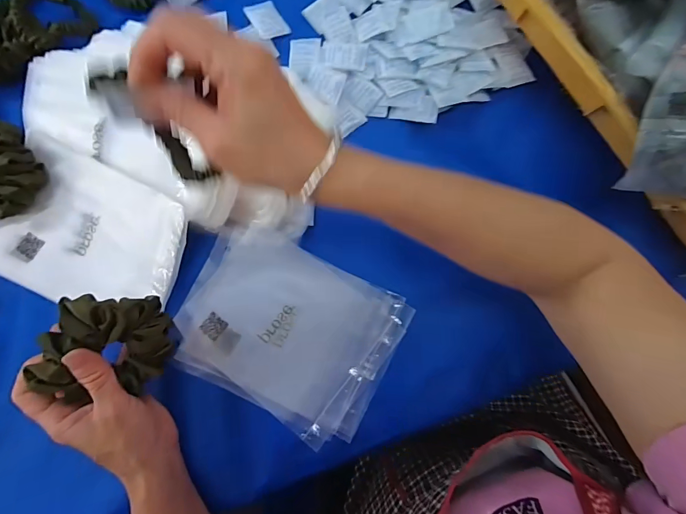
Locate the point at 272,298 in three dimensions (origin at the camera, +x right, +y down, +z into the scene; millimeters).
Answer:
(-68, 41, 356)

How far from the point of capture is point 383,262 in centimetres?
36.6

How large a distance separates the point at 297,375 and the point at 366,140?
0.243 metres

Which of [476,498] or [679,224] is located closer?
[476,498]

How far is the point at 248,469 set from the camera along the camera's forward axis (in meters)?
0.338

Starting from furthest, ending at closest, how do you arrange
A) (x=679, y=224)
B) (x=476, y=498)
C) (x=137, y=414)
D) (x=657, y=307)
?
(x=679, y=224) > (x=476, y=498) > (x=137, y=414) > (x=657, y=307)

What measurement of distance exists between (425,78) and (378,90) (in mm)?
50

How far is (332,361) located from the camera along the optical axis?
353 millimetres

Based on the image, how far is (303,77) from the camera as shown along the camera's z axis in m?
0.377

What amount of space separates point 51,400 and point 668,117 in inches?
20.74

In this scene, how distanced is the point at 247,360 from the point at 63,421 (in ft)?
0.460

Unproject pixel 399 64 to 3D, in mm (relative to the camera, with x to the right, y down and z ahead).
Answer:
(57, -195, 369)

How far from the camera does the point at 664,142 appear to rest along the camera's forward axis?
0.295m

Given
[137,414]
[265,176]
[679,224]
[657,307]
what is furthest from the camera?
[679,224]

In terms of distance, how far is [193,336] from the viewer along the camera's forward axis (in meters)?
0.344

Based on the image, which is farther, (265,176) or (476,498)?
(476,498)

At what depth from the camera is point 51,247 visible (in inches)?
14.01

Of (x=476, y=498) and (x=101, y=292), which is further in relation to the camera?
(x=101, y=292)

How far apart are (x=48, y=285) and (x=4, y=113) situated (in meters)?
0.184

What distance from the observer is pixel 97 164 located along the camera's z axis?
1.120 feet

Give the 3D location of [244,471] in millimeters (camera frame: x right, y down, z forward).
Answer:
(-91, 199, 338)

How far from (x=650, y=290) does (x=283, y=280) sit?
289 mm

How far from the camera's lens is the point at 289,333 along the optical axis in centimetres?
35.4
